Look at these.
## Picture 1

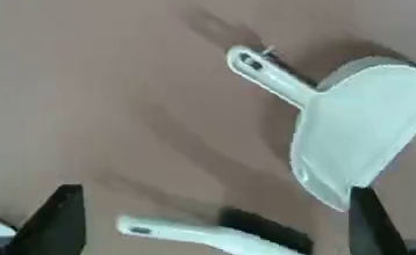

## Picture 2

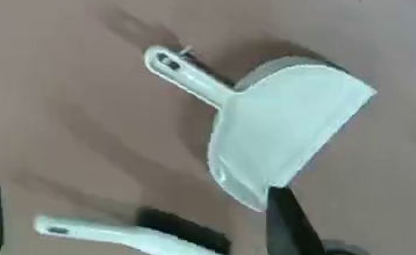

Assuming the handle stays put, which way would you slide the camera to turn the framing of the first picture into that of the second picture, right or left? right
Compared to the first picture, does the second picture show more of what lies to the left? no
